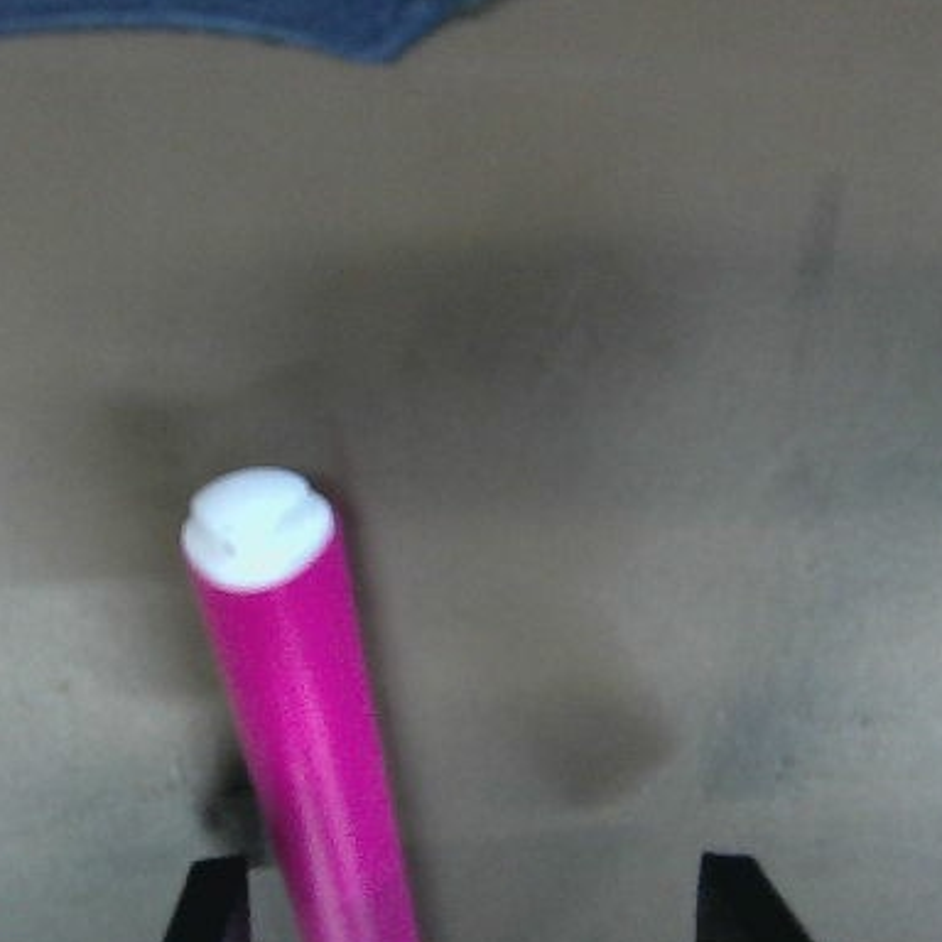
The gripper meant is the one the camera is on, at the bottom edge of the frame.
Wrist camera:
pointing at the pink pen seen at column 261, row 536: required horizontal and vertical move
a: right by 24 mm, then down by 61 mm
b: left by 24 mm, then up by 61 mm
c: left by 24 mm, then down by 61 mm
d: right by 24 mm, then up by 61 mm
b
